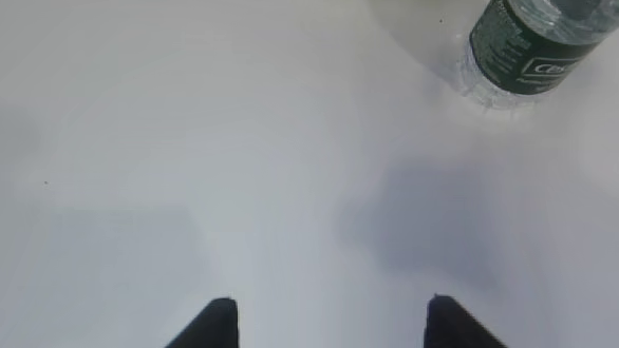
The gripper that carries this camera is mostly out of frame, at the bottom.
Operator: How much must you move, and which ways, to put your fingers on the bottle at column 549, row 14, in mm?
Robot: 101 mm to the right; 66 mm up; 152 mm forward
